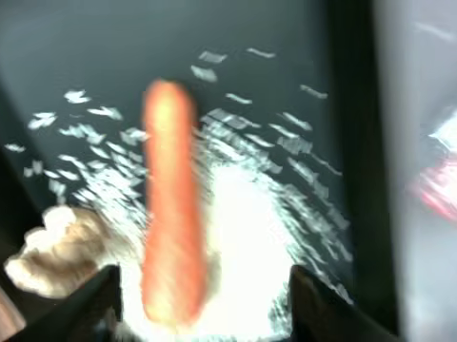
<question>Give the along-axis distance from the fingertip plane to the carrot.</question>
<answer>About 4.5 centimetres.</answer>
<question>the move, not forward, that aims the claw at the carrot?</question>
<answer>Left by 1.6 centimetres and down by 4.7 centimetres.</answer>
